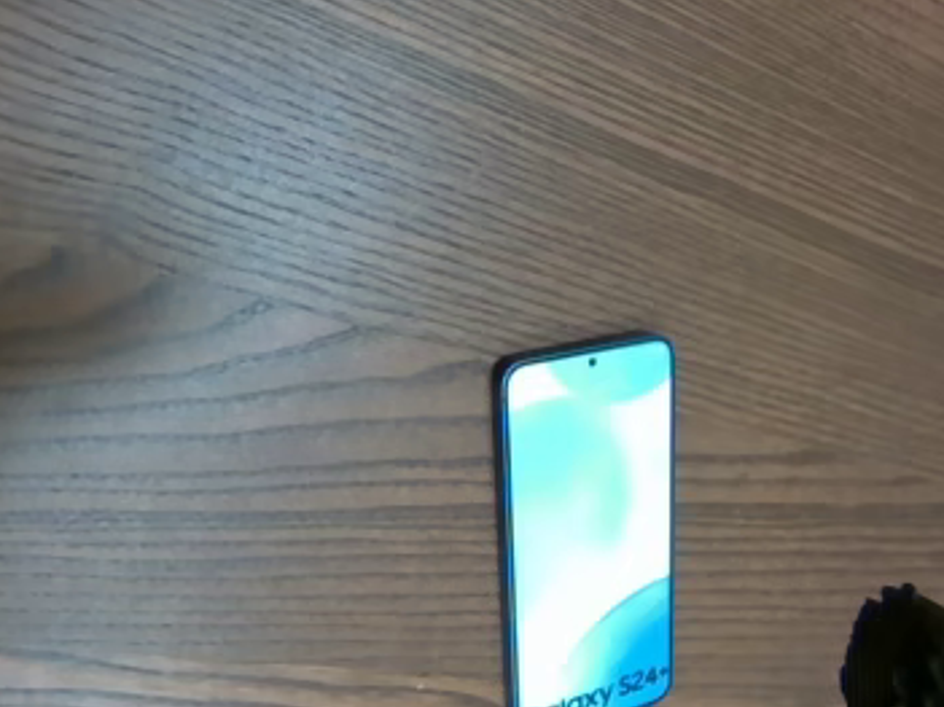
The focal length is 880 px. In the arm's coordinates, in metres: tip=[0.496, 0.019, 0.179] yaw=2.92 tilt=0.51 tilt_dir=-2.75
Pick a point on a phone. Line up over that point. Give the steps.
Phone: at (584, 393)
Going straight down, the gripper lands at: (137, 348)
Gap right in the image ~ 0.154 m
Gap up in the image ~ -0.026 m
Image right, in the arm's axes = (cos(yaw), sin(yaw)) = (cos(2.92), sin(2.92)) = (-0.976, 0.220)
Image up, in the arm's axes = (-sin(yaw), cos(yaw)) = (-0.220, -0.976)
Move = gap right * image right + gap up * image up = 0.154 * (-0.976, 0.220) + (-0.026) * (-0.220, -0.976) = (-0.145, 0.059) m
New position = tip + move = (0.496, 0.019) + (-0.145, 0.059) = (0.351, 0.078) m
Length of the move = sqrt((-0.145)**2 + 0.059**2) = 0.157 m
Already lined up (within 0.02 m)? 0.157 >= 0.02, so no
